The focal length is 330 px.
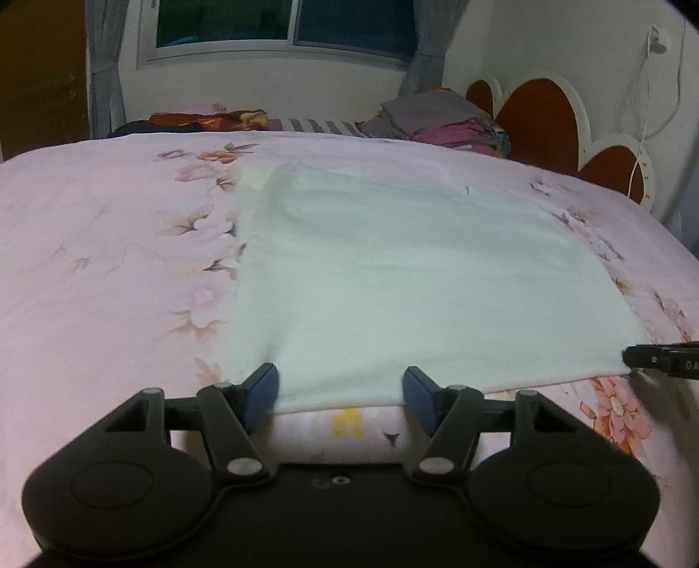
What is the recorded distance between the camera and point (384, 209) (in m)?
0.309

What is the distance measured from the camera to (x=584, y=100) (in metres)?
0.948

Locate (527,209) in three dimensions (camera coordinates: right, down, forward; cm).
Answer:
(25.9, -12.3, 39.0)

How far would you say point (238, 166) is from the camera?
1.113 ft

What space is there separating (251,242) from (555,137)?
1561 mm

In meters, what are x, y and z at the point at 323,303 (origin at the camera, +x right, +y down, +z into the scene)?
(-0.012, 0.004, 0.202)

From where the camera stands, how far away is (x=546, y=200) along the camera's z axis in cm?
48.1

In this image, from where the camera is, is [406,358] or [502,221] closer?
[406,358]

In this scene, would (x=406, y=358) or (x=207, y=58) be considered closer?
(x=406, y=358)

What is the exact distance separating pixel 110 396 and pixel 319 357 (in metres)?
0.116

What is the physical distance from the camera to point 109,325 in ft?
0.528

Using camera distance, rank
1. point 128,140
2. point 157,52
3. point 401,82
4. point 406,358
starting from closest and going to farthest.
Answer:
1. point 406,358
2. point 128,140
3. point 157,52
4. point 401,82

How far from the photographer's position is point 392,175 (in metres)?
0.391

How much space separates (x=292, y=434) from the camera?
5.43 inches

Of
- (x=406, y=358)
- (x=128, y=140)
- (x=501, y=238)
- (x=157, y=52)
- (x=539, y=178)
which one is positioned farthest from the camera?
(x=157, y=52)

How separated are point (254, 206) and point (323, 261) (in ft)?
0.318

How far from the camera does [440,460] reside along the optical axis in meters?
0.062

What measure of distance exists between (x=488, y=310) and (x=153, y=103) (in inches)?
79.72

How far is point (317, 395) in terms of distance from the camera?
0.154 metres

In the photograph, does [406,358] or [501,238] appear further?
[501,238]

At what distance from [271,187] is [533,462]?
315 millimetres

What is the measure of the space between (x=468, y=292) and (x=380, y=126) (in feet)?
5.388

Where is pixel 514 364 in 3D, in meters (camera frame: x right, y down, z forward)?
(0.111, 0.043, 0.186)
